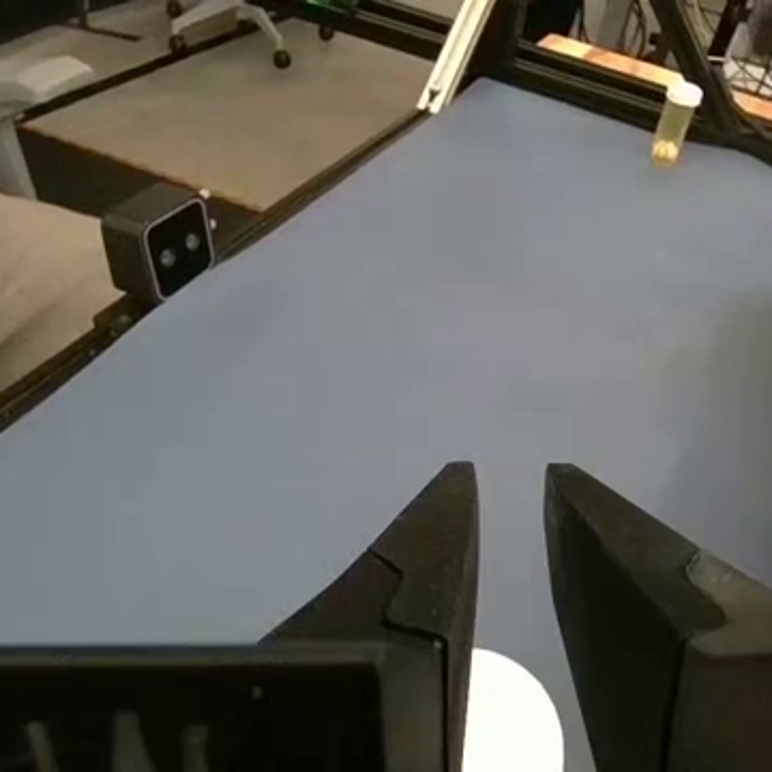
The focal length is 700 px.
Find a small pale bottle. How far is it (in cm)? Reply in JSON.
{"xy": [685, 93], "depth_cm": 55.0}
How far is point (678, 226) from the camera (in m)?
0.52
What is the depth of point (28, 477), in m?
0.30
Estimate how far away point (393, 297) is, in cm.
41.8
